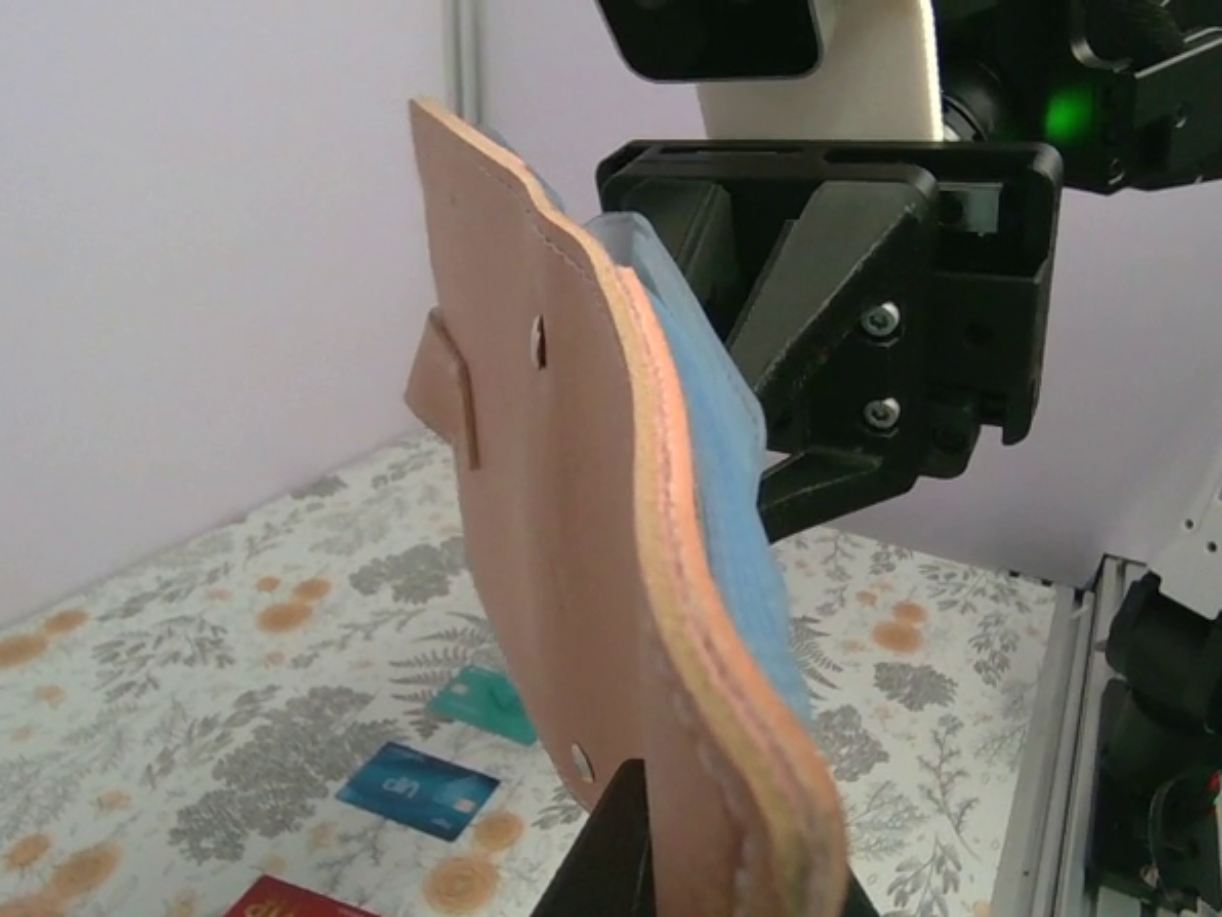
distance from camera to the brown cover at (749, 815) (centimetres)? 5.7
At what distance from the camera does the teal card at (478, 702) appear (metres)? 0.617
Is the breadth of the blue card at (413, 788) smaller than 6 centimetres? yes
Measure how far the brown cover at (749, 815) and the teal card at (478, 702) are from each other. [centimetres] 59.3
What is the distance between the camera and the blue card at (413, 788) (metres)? 0.542
